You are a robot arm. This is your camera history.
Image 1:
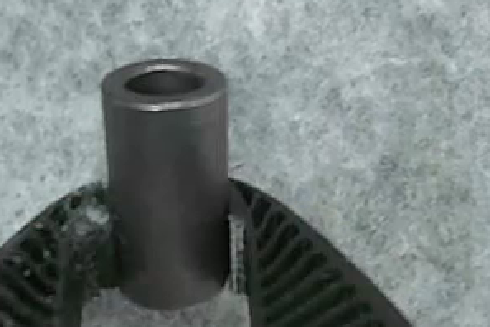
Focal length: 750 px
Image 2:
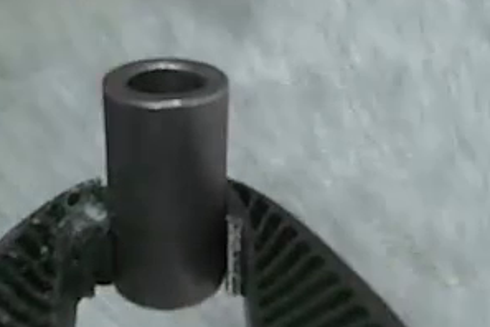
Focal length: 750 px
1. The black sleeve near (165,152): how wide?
1.9 centimetres
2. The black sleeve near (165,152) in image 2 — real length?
4.0 centimetres
